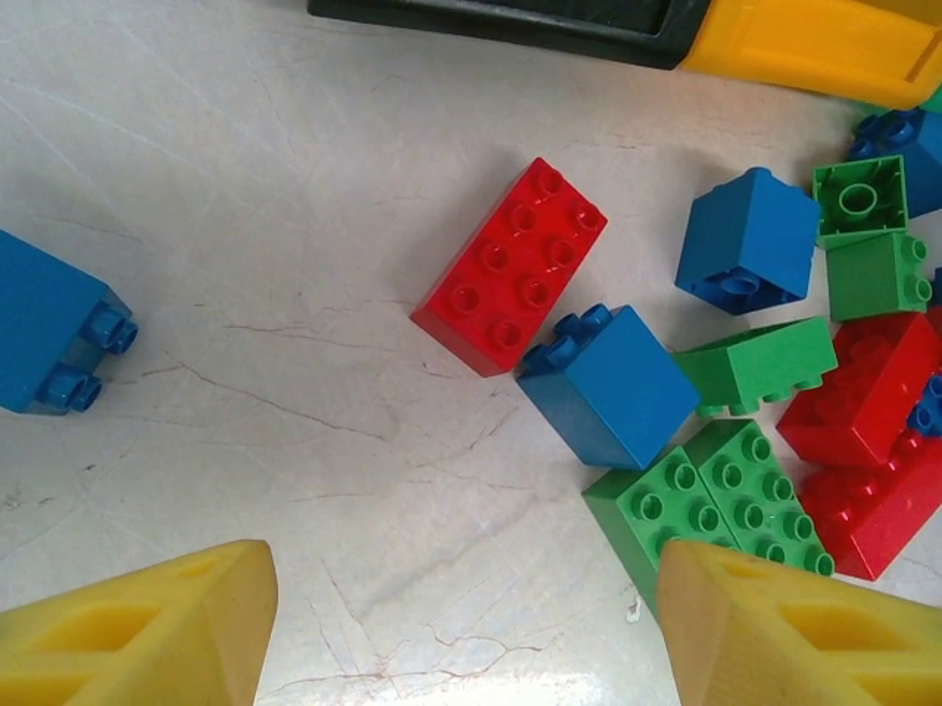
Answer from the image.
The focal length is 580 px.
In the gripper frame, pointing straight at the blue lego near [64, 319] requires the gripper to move up.
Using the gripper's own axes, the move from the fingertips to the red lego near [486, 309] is 0.3 in to the right, 0.4 in up and 3.5 in forward.
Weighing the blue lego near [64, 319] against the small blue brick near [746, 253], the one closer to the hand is the blue lego.
